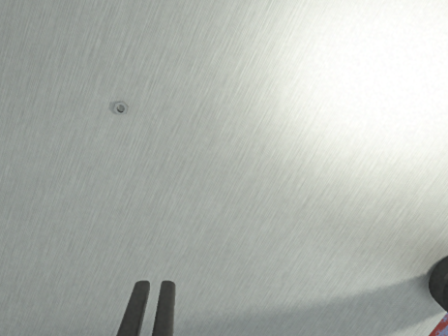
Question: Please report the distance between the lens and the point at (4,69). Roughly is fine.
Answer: Roughly 31 cm

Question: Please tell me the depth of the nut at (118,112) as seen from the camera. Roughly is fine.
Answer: Roughly 33 cm

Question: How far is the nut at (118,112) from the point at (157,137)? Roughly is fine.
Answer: Roughly 5 cm

